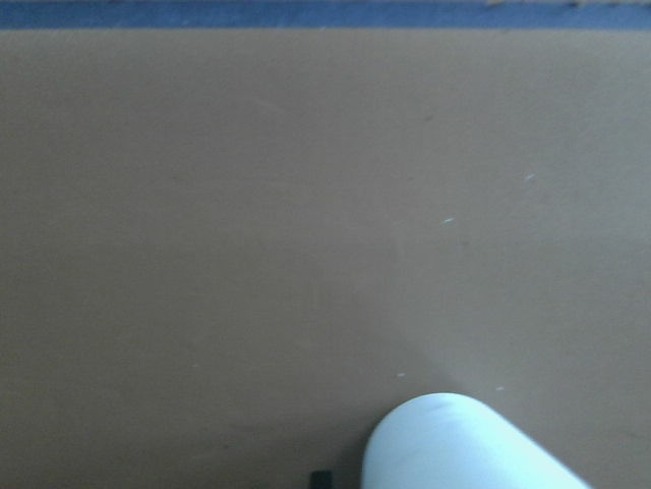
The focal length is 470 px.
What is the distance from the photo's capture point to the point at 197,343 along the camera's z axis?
17.8 centimetres

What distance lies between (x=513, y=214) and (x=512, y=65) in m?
0.053

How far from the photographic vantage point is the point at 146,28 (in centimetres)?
16.7

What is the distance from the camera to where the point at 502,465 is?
5.30 inches

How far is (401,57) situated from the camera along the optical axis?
0.169 meters

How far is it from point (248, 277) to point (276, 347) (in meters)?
0.029

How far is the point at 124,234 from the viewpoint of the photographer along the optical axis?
0.174m

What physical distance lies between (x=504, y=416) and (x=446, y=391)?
25mm

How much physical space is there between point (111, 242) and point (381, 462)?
0.124 meters

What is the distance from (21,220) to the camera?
17.3cm

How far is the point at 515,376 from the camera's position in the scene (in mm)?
181

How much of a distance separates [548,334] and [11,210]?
205mm

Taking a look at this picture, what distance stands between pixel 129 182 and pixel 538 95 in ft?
0.497

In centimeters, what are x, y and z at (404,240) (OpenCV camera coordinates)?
(2.9, -0.2, 17.5)

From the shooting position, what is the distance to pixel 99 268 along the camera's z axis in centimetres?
17.5

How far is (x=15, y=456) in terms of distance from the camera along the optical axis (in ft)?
0.593

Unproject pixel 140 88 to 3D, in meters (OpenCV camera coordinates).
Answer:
(-0.066, -0.057, 0.169)

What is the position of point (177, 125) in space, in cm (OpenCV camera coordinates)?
(-5.3, -4.4, 17.0)
